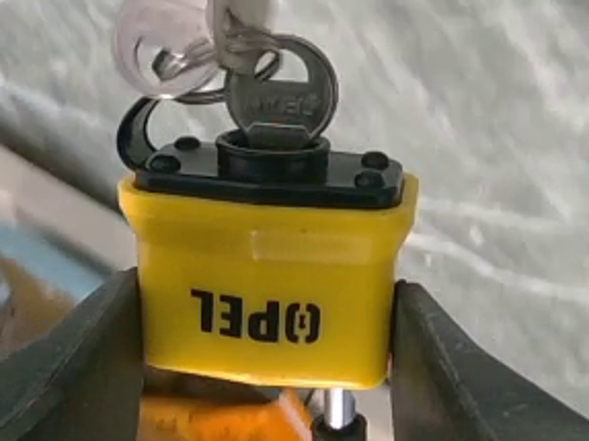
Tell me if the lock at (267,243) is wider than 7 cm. No.
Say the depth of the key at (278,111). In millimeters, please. 132 mm.
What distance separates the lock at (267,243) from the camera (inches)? 5.0 in.
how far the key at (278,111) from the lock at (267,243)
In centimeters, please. 2.2 cm.
